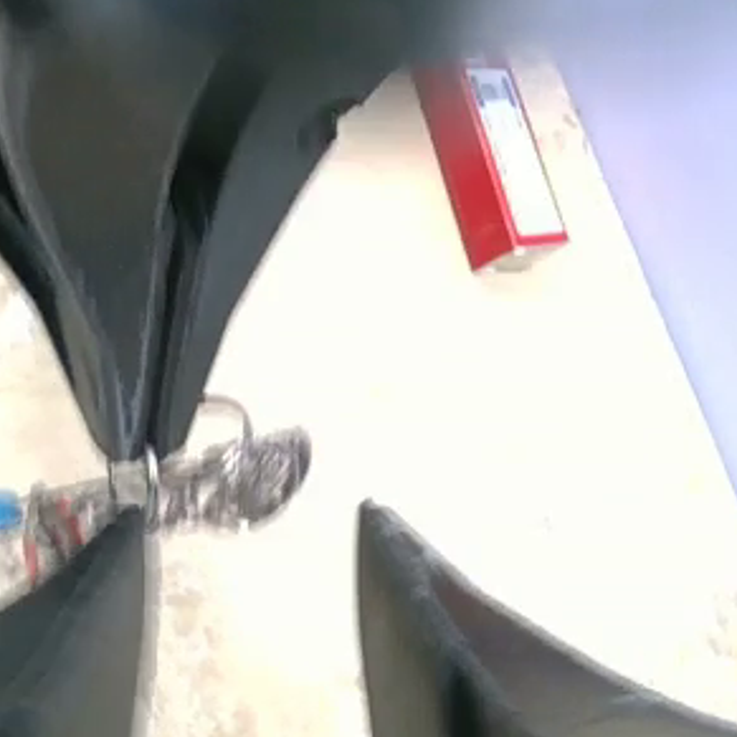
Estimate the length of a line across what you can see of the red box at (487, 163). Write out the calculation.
Actual span ≈ 6.3 cm
Endpoints: (444, 176), (539, 148)
Apparent span = √((539 - 444)² + (176 - 148)²) = 99 px
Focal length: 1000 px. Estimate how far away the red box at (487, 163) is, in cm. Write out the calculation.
Depth = focal length · actual span / apparent span = 1000 · 6.3 / 99 = 63.6 cm
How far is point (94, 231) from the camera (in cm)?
11.9
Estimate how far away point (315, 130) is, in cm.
12.2
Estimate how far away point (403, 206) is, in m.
0.643
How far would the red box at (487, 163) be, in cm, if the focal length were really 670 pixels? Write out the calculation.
Depth = focal length · actual span / apparent span = 670 · 6.3 / 99 = 42.6 cm
